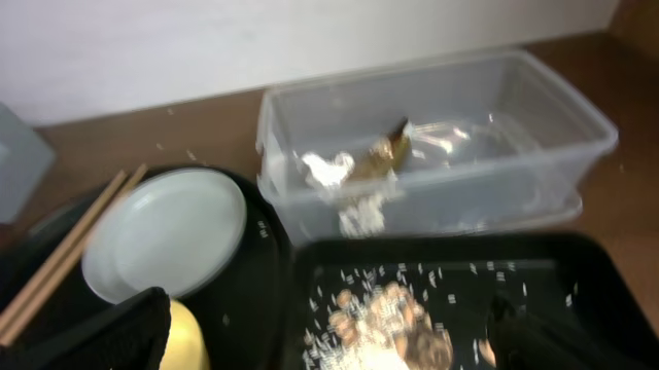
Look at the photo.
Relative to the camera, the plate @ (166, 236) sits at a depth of thirty-nine centimetres.
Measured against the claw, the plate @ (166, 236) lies left.
